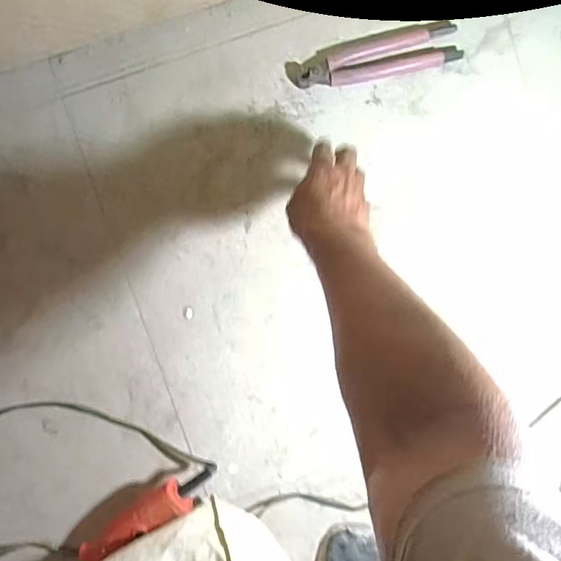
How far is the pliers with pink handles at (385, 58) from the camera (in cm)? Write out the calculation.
Endpoints: (285, 67), (457, 29)
Real size ≈ 23.2 cm
Apparent size = √((457 - 285)² + (67 - 29)²) = 176 px
Focal length ≈ 500 px
Depth = focal length × real size / apparent size = 500 × 23.2 / 176 = 65.9 cm
